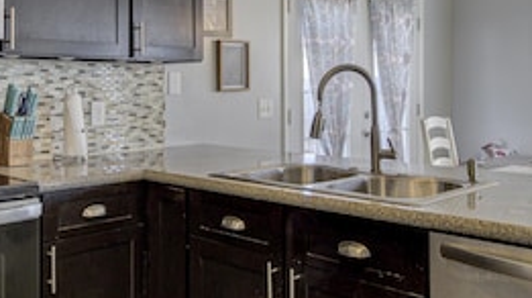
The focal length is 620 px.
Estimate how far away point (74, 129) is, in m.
2.775
